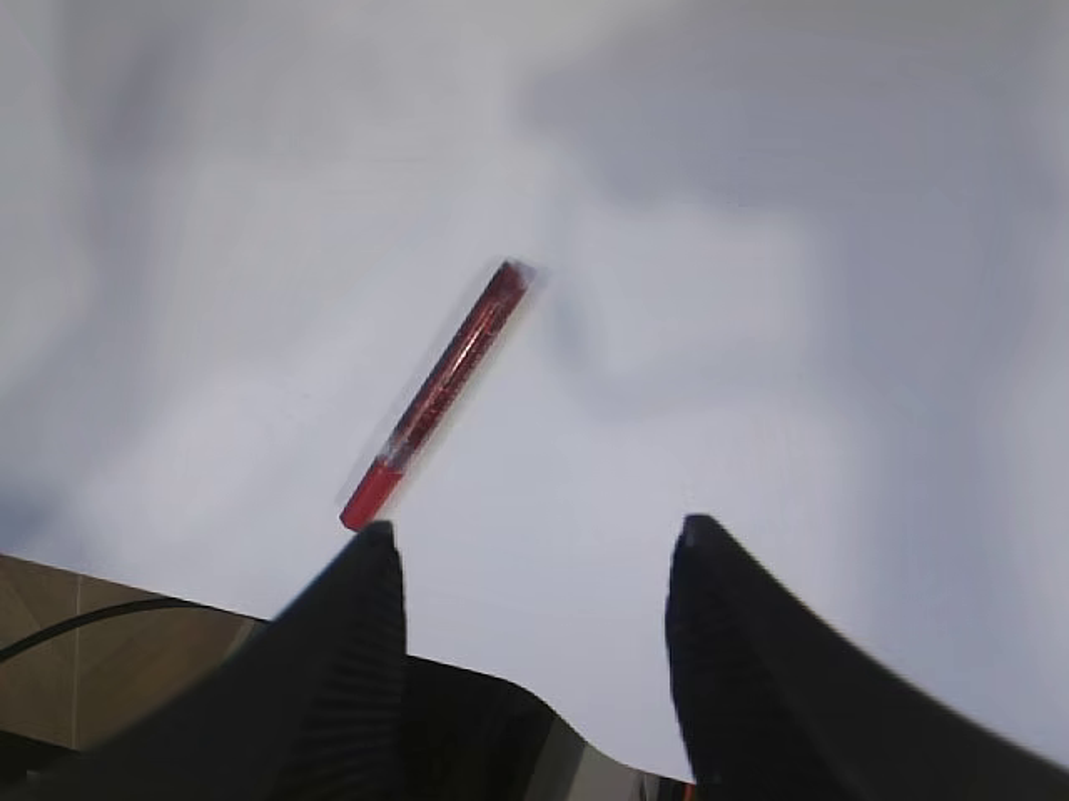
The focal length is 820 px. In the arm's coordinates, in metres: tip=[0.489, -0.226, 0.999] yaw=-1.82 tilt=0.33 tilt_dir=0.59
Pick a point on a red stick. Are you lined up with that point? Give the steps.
Red stick: pixel (438, 392)
Going straight down, the gripper lands at: (651, 328)
Error right in the picture: about -0.083 m
Error up in the picture: about -0.027 m
Picture right, in the arm's axes = (cos(yaw), sin(yaw)) = (cos(-1.82), sin(-1.82)) = (-0.247, -0.969)
Picture up, in the arm's axes = (-sin(yaw), cos(yaw)) = (0.969, -0.247)
Move = error right * picture right + error up * picture up = -0.083 * (-0.247, -0.969) + (-0.027) * (0.969, -0.247) = (-0.006, 0.087) m
New position = tip + move = (0.489, -0.226) + (-0.006, 0.087) = (0.483, -0.139) m
Length of the move = sqrt((-0.006)^2 + 0.087^2) = 0.087 m
Lined up (within 0.02 m)? 0.087 >= 0.02, so no
